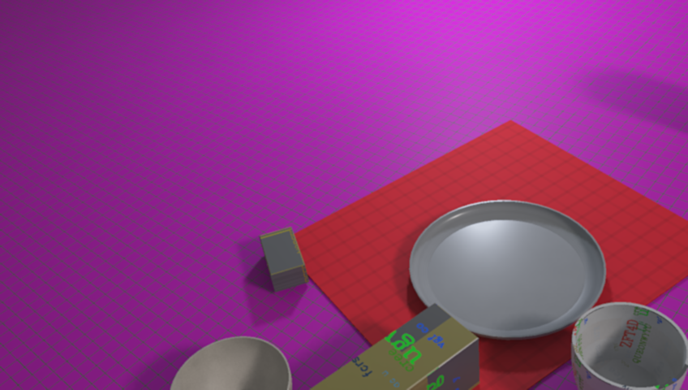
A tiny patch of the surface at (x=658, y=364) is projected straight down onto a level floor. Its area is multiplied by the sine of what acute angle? 15°
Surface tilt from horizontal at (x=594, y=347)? 77°
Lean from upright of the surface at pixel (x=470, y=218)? 68°
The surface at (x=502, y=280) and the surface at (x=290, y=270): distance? 179 mm
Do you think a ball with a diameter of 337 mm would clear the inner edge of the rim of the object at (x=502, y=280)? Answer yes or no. no
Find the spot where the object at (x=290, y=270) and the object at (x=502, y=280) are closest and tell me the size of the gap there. 89 mm
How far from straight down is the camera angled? 51°
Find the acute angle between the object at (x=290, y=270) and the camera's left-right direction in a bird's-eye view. 74°
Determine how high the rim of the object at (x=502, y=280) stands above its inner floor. 11 mm
